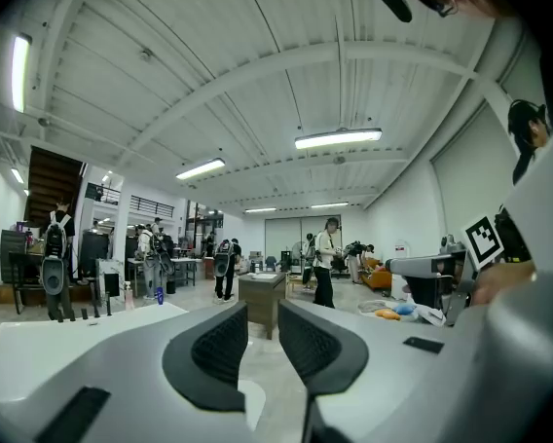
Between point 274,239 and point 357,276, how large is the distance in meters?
3.114

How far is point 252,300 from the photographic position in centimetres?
163.7

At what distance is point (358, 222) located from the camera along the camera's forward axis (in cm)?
518.7

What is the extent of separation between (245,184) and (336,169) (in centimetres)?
234.5

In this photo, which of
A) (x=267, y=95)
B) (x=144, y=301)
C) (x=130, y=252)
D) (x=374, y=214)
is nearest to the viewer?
(x=267, y=95)

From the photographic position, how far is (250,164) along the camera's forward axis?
294.1 centimetres

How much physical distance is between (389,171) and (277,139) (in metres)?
2.858

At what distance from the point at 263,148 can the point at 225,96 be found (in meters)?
1.144

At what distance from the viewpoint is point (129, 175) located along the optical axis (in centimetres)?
222.9

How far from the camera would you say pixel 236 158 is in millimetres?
2711

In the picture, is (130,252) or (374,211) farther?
(374,211)

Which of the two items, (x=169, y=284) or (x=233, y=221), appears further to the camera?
(x=233, y=221)

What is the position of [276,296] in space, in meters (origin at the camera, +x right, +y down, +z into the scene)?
(0.007, 0.948, 1.726)

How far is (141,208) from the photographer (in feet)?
15.246

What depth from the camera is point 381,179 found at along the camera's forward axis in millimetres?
3528

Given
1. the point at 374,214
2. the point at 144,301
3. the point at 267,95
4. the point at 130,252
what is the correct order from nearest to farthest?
the point at 267,95 < the point at 144,301 < the point at 130,252 < the point at 374,214

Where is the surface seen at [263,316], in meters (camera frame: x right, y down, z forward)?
(-0.139, 1.157, 1.571)

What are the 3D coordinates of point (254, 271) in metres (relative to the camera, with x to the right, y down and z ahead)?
(-0.327, 0.760, 2.142)

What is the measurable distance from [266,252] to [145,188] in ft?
18.360

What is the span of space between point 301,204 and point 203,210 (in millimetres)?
3659

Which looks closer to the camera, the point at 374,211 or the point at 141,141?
the point at 141,141

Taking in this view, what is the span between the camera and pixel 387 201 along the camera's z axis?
4026 millimetres

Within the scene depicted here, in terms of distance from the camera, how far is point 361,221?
5.172 meters
